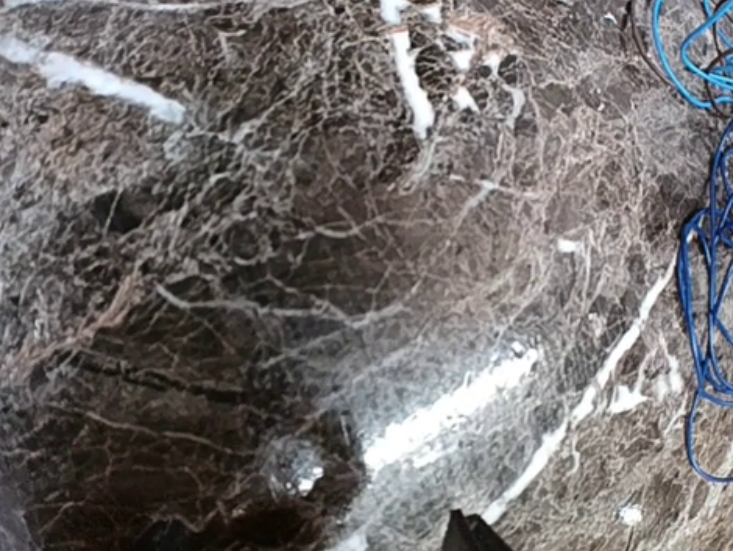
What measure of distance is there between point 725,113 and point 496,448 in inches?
6.56

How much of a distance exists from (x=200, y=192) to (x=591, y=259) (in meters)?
0.107

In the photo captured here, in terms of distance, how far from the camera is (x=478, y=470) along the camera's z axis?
12.8 cm

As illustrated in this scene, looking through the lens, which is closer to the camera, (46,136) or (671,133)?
(46,136)

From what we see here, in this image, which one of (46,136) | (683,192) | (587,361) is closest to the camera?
(46,136)

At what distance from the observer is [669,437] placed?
166 mm

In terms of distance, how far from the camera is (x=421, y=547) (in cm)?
12.2

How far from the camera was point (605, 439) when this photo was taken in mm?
150

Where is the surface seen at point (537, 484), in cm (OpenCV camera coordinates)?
(4.9, 5.8, 13.8)

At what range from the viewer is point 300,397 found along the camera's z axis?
0.108 metres

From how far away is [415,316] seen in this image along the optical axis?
4.70 inches

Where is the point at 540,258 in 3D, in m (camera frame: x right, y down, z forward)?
(0.045, -0.004, 0.135)

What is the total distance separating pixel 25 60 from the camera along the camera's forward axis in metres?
0.083

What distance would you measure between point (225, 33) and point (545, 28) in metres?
0.091

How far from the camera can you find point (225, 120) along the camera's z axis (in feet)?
0.329

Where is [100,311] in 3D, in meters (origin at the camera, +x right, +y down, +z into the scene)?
(-0.049, 0.007, 0.091)

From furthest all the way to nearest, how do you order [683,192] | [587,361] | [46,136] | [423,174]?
[683,192] → [587,361] → [423,174] → [46,136]

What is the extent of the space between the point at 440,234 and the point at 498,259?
0.059ft

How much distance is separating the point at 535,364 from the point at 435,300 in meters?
0.037

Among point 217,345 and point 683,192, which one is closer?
point 217,345

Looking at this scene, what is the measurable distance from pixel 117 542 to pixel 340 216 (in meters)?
0.083

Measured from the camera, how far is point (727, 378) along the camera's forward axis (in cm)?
18.5

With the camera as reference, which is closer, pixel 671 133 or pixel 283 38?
pixel 283 38
